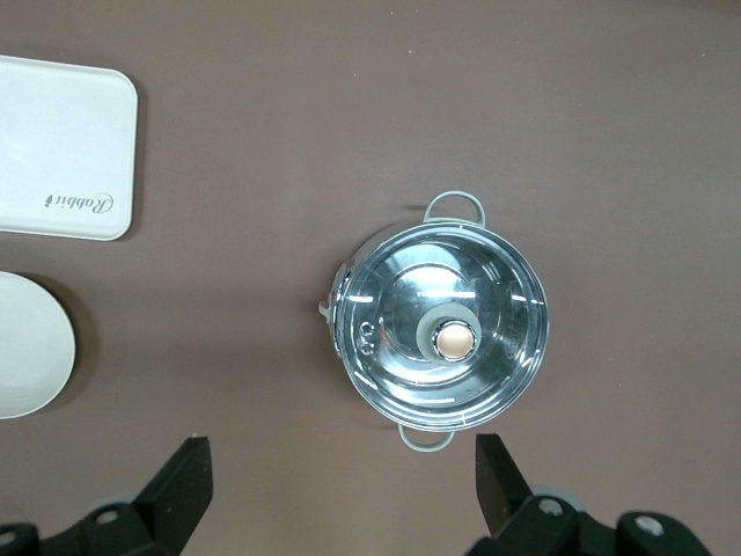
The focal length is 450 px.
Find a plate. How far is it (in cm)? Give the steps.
Position in the image: (29, 359)
Edges: (38, 284), (38, 410)
Span in pixels = 410 - 284 = 126 px
True span ≈ 17.3 cm
Distance from the camera = focal length * true span / span in pixels = 450 * 17.3 / 126 = 61.8 cm
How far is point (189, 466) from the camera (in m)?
0.131
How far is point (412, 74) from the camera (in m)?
0.604
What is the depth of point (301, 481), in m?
0.651
